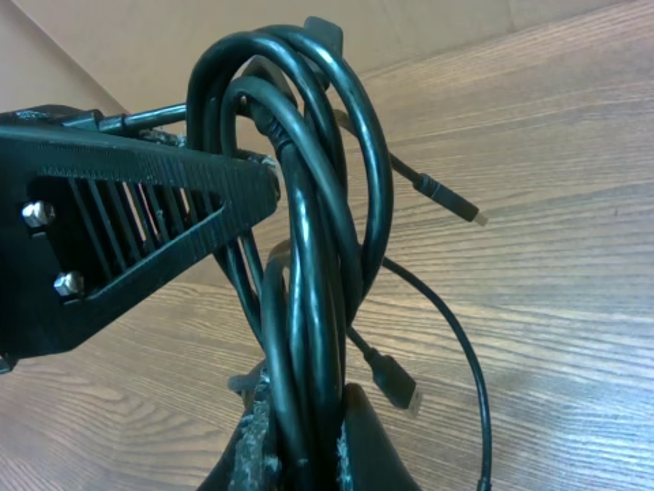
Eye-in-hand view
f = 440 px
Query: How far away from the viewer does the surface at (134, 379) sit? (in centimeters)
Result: approx. 57.1 centimeters
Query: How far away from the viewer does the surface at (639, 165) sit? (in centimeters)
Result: approx. 37.6 centimeters
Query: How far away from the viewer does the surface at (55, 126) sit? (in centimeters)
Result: approx. 12.2 centimeters
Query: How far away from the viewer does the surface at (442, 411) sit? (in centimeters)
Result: approx. 35.4 centimeters
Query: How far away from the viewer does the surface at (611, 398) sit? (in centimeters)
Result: approx. 30.1 centimeters
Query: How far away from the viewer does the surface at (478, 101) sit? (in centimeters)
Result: approx. 51.6 centimeters
